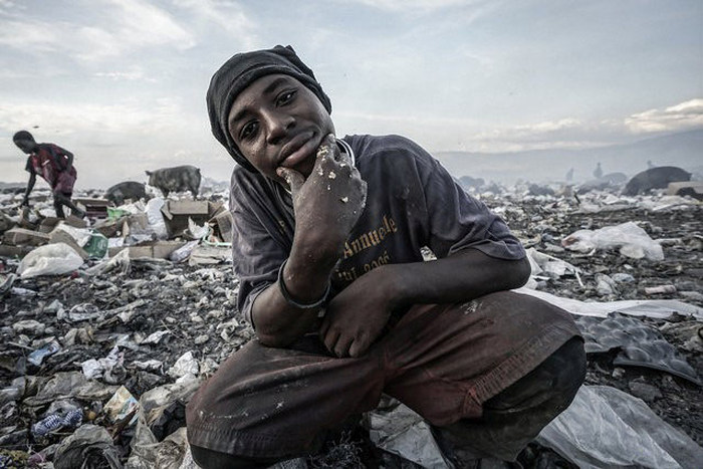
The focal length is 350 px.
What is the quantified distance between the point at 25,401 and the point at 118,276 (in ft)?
8.26

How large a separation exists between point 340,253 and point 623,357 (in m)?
1.79

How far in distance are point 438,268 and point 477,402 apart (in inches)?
16.2

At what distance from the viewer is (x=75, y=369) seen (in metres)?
2.16

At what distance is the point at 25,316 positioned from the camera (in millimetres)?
2996

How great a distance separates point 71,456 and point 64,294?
9.44ft

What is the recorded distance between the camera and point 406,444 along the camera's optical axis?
1.27 m

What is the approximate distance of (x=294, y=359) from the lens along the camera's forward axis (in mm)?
1149

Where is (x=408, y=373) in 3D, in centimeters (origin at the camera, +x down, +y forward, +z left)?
(46, 115, -19)

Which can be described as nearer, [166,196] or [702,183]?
[702,183]

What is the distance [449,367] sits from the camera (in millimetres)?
1077

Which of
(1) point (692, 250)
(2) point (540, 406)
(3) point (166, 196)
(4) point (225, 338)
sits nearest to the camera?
(2) point (540, 406)

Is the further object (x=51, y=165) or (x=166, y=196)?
(x=166, y=196)

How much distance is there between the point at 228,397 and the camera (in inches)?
40.4

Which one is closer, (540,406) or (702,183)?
(540,406)

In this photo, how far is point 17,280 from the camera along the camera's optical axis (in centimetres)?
384

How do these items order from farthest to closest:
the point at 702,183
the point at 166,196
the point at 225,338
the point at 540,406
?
the point at 166,196 > the point at 702,183 > the point at 225,338 > the point at 540,406

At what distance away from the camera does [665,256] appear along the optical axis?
12.7ft

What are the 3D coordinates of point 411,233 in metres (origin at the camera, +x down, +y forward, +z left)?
(0.00, 1.23, -0.21)

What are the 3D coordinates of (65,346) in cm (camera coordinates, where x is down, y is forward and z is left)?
(80, 245, 203)

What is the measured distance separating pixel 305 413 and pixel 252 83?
3.42 feet

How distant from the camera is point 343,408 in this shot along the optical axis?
1.13 meters

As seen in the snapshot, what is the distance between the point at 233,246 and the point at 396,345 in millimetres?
729
